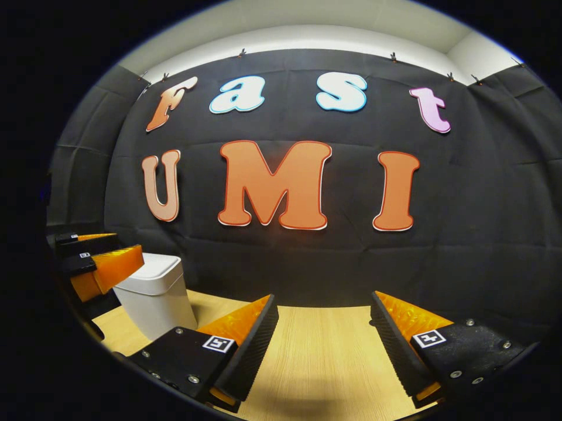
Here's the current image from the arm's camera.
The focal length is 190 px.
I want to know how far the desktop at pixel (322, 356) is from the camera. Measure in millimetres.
approx. 358 mm
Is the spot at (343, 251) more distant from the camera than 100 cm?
no
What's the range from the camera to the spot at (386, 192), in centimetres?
approx. 53.0 cm
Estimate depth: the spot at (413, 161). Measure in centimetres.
approx. 50.8 cm
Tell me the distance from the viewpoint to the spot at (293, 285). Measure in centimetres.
approx. 62.6 cm
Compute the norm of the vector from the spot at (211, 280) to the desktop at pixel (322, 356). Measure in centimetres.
approx. 51.8 cm
